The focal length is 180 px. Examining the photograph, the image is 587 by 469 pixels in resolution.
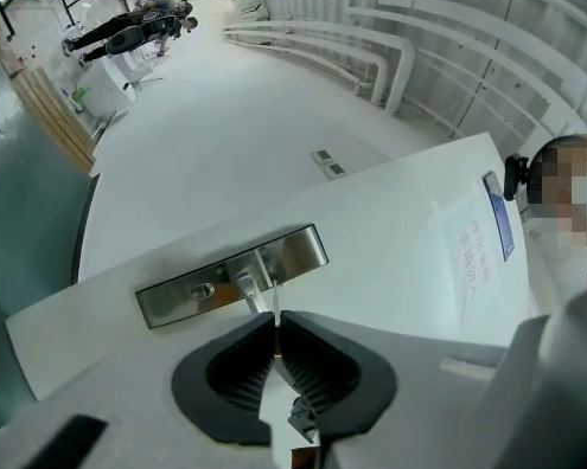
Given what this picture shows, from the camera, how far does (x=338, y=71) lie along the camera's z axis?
3.946ft

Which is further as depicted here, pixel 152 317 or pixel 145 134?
pixel 145 134

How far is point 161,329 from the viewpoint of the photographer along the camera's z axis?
238mm

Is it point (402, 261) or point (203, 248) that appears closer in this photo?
point (203, 248)

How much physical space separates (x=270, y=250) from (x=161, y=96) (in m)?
2.539

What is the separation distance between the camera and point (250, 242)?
27.6 centimetres

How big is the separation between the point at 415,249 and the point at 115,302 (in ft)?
1.927

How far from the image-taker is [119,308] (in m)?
0.225

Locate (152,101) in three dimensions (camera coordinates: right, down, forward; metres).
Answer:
(-1.628, -1.600, 1.406)

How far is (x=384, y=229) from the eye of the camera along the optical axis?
1.059ft

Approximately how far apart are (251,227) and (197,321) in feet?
0.595

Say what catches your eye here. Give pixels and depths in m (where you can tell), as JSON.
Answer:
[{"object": "keyhole", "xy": [202, 290], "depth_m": 0.250}, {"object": "key", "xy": [275, 304]}, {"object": "plate", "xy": [291, 255], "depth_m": 0.283}, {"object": "paper notice", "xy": [474, 248]}]

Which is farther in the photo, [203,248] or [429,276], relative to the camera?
[429,276]

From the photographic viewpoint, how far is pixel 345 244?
0.306 m

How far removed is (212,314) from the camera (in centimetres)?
25.7

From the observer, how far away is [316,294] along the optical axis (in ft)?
0.950

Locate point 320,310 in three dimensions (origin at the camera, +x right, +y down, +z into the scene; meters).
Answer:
(0.047, 0.127, 0.288)

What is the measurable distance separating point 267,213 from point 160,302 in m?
0.234
